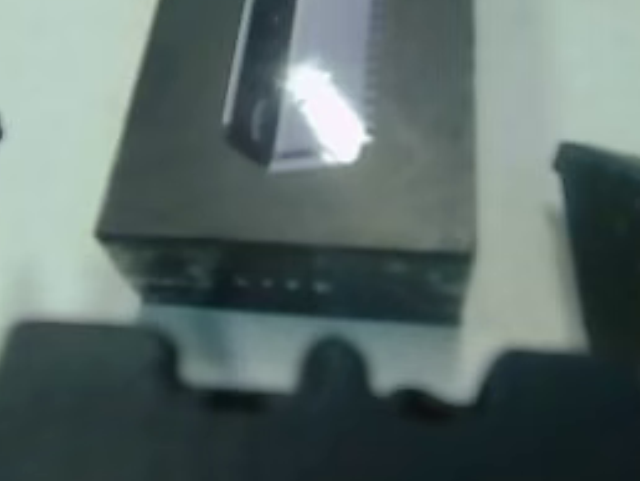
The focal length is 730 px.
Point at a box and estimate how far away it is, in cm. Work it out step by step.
Location: (298, 147)
Endpoints: (147, 44), (472, 44)
Span in pixels = 472 - 147 = 325 px
True span ≈ 5.0 cm
Distance from the camera = focal length * true span / span in pixels = 730 * 5.0 / 325 = 11.2 cm
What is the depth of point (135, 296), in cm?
12.2
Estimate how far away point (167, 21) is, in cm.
11.7
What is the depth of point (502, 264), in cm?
11.6
